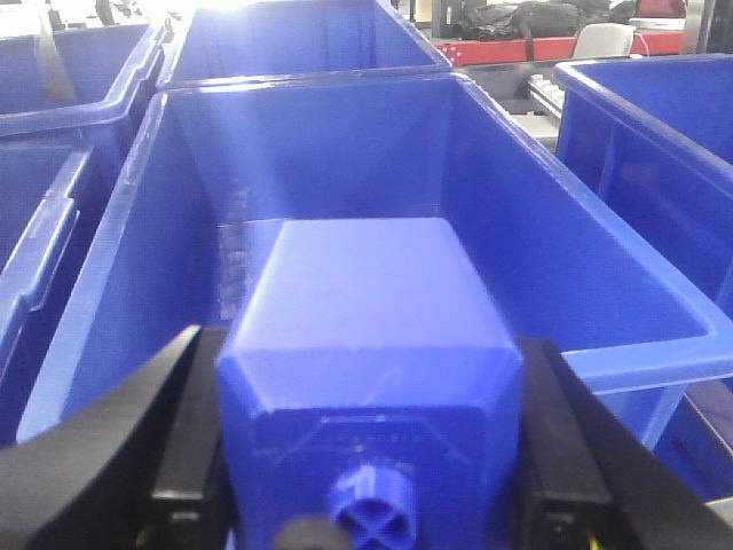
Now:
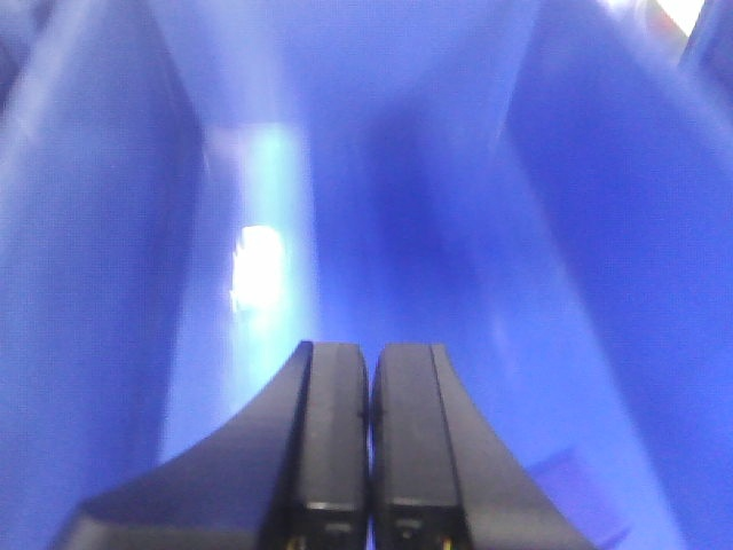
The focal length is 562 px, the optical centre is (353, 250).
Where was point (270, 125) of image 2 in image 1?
[268, 212]
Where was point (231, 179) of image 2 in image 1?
[241, 249]
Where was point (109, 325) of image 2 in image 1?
[167, 323]
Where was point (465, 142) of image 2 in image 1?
[412, 214]
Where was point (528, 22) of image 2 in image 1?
[443, 126]
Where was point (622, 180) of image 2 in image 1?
[506, 210]
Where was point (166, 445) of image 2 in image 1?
hidden
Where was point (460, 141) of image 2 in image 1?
[409, 213]
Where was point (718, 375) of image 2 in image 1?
[569, 309]
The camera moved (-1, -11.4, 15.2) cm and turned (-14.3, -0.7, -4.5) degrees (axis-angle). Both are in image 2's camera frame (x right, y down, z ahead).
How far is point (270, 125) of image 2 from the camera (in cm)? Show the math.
Match in image 1: (268, 212)
Lens distortion: small
With the camera's turn undone = (268, 212) rotated by (14.3, 0.7, 4.5) degrees = (280, 59)
Disparity in y = 59 − 125 = -66 px
Pixels from centre = 59 − 250 = -191 px
Depth = (focal length × move down − pixels from centre × move ahead) / disparity = (562 × (-11.4) − (-191) × 15.2) / (-66) = (-6406.8 − (-2903.2)) / (-66) = -3503.6 / (-66) = 53.1 cm
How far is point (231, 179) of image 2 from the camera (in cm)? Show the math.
Match in image 1: (241, 249)
Lens distortion: small
With the camera's turn undone = (241, 249) rotated by (14.3, 0.7, 4.5) degrees = (251, 97)
Disparity in y = 97 − 179 = -82 px
Pixels from centre = 97 − 250 = -153 px
Depth = (focal length × move down − pixels from centre × move ahead) / disparity = (562 × (-11.4) − (-153) × 15.2) / (-82) = (-6406.8 − (-2325.6)) / (-82) = -4081.2 / (-82) = 49.8 cm
